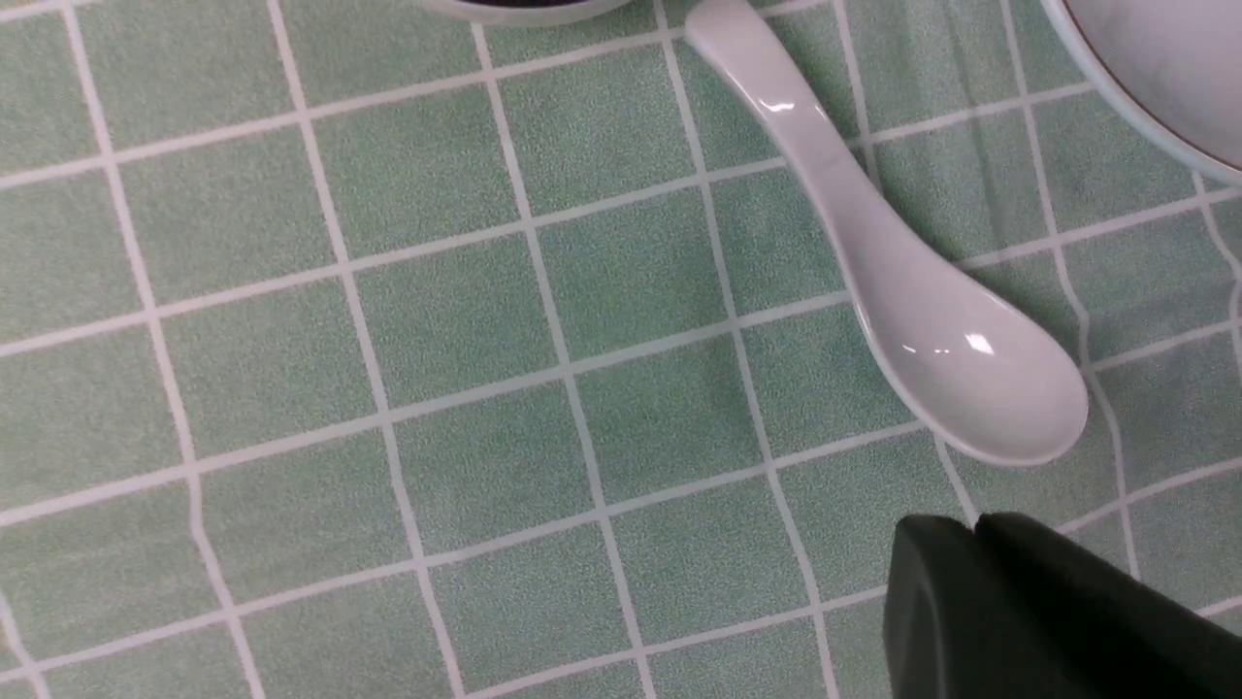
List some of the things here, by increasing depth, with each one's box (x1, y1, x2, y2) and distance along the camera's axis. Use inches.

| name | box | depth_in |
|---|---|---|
| green checkered tablecloth | [0, 0, 1242, 699] | 8.9 |
| white ceramic spoon | [686, 0, 1088, 467] | 9.2 |
| white bowl | [1041, 0, 1242, 186] | 9.6 |

